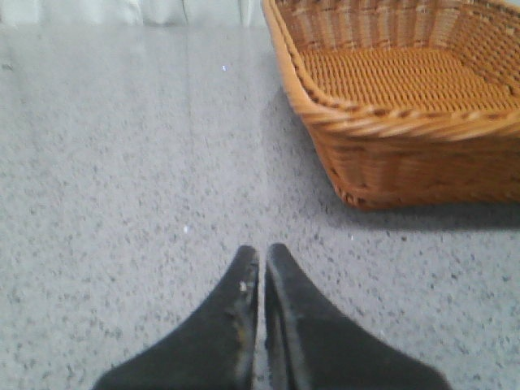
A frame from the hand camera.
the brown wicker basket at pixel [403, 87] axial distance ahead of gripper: 264 mm.
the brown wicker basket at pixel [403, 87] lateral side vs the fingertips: Right.
